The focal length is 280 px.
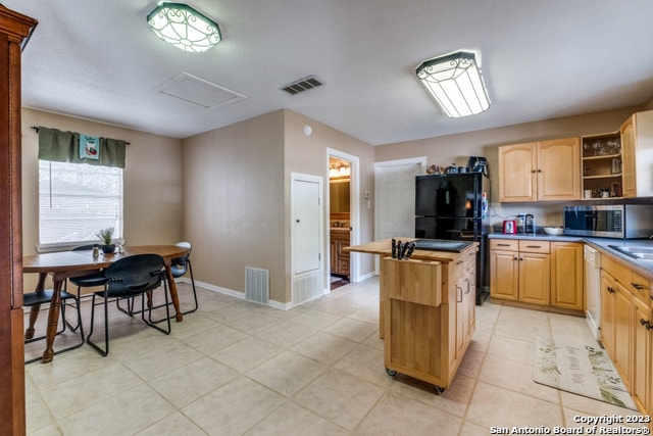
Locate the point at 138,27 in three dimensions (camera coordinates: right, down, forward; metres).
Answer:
(-1.35, -1.36, 2.04)

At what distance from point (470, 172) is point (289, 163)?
2557 mm

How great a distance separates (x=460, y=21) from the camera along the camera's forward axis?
1977 millimetres

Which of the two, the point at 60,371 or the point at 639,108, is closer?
the point at 60,371

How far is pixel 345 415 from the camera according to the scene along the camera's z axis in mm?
1758

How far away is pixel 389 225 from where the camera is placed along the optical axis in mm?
5414

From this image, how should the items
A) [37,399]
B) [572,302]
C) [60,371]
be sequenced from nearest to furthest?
1. [37,399]
2. [60,371]
3. [572,302]

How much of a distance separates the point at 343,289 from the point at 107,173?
4034 millimetres

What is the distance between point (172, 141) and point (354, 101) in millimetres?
3508

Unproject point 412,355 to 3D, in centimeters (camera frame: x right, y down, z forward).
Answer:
(61, 97, 201)

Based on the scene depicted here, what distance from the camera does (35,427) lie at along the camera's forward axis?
5.46 feet

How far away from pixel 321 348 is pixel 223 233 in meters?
2.58

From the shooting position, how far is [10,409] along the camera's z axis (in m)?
0.83

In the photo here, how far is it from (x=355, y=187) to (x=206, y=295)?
2.98m

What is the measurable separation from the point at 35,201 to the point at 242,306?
9.79 feet

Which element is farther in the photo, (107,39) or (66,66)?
(66,66)

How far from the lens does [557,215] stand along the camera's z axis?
3953 millimetres

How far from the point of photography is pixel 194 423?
5.57 ft

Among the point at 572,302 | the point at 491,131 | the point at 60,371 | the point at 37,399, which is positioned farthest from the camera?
the point at 491,131

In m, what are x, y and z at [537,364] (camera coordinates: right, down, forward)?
(1.71, 1.18, 2.30)

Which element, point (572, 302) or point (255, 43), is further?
point (572, 302)

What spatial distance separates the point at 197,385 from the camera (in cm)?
207

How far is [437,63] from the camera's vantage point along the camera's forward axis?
2.46 m
